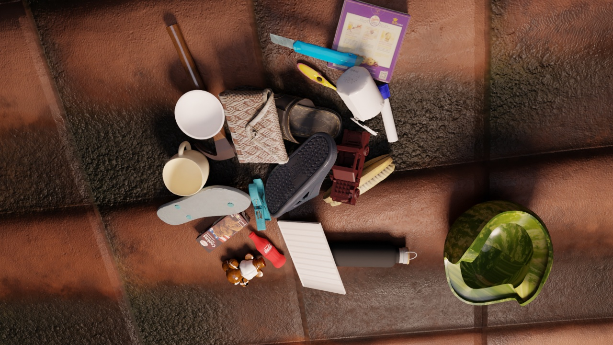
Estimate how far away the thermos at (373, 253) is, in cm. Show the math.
Edges: (331, 253), (416, 255)
True span parallel to the image plane: about 21.7 cm
Apparent span = sqrt((416 - 331)^2 + (255 - 253)^2) = 85 px
Focal length: about 440 px
Depth = focal length * true span / apparent span = 440 * 21.7 / 85 = 112.3 cm
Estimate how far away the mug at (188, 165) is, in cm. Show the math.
Edges: (200, 152), (171, 192)
True span parallel to the image plane: about 11.7 cm
Apparent span = sqrt((200 - 171)^2 + (192 - 152)^2) = 49 px
Depth = focal length * true span / apparent span = 440 * 11.7 / 49 = 105.1 cm
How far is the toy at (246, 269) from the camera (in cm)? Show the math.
Edges: (222, 265), (265, 265)
True span parallel to the image plane: about 11.6 cm
Apparent span = 265 - 222 = 43 px
Depth = focal length * true span / apparent span = 440 * 11.6 / 43 = 118.7 cm
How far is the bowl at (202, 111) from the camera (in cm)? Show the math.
Edges: (174, 114), (224, 114)
True span parallel to the image plane: about 11.4 cm
Apparent span = 224 - 174 = 50 px
Depth = focal length * true span / apparent span = 440 * 11.4 / 50 = 100.3 cm
